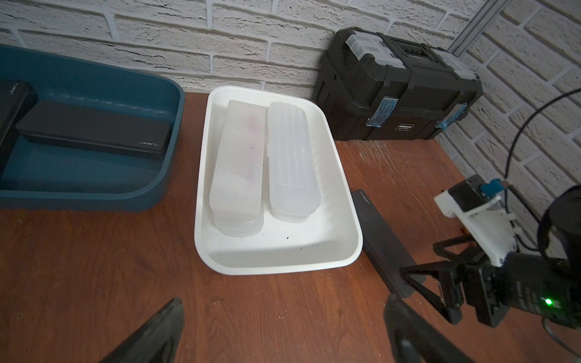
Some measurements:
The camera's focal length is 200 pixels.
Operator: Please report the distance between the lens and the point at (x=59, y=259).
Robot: 10.6 in
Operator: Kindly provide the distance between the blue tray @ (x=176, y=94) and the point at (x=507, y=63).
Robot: 32.2 in
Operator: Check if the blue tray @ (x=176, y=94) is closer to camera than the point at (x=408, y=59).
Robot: yes
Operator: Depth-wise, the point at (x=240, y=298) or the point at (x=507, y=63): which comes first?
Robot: the point at (x=240, y=298)
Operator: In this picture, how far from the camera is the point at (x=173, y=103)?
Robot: 15.7 in
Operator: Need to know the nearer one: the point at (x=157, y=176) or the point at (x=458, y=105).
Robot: the point at (x=157, y=176)
